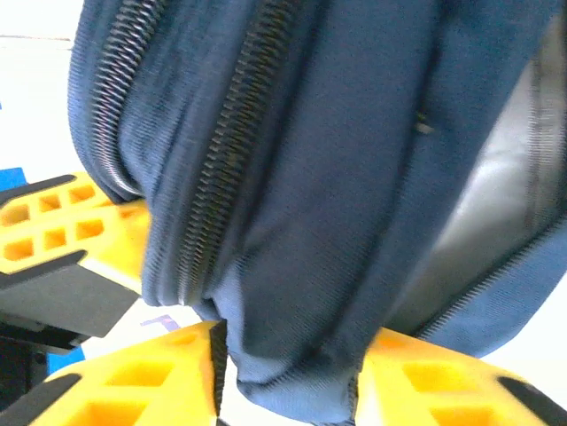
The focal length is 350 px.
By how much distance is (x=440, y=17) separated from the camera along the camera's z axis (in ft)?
0.226

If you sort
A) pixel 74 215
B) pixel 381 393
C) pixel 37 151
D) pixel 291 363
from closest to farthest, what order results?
pixel 381 393, pixel 291 363, pixel 74 215, pixel 37 151

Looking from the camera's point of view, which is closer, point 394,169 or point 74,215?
point 394,169

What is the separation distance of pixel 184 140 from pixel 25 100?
2.530 feet

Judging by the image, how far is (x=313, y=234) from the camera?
0.078 metres

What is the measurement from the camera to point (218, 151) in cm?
7.3

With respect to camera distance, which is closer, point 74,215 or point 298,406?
point 298,406

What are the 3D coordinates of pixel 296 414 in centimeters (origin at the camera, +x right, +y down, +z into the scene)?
(0.4, 5.6, 9.7)

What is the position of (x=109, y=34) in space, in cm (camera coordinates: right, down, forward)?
(-3.8, -4.0, 7.6)

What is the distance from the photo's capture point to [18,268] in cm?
11.6

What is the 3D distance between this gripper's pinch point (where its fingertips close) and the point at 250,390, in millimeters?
22

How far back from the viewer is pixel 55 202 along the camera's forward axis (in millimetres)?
139

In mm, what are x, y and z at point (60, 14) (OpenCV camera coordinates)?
(-393, -352, 612)

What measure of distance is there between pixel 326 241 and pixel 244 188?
22 mm

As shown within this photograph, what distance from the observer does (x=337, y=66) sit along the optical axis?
2.73 inches

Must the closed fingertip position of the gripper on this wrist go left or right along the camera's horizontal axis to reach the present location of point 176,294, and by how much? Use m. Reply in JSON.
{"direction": "left", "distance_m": 0.029}

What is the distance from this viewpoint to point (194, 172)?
7.4 cm

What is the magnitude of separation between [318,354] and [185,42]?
0.256 ft

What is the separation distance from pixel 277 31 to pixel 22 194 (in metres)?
0.128

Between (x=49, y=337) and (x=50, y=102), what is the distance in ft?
2.268

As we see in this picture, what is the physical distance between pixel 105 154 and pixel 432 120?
0.081m

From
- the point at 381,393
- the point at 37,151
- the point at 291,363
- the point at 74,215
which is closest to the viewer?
the point at 381,393

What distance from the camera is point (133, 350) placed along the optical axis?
72 millimetres

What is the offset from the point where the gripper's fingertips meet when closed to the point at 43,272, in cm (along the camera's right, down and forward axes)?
(-8.2, -1.4, 2.2)

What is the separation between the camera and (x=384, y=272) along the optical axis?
7.6cm

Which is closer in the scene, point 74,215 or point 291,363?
point 291,363

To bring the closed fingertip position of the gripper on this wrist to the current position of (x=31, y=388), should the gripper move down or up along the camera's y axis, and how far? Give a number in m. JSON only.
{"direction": "down", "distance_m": 0.038}
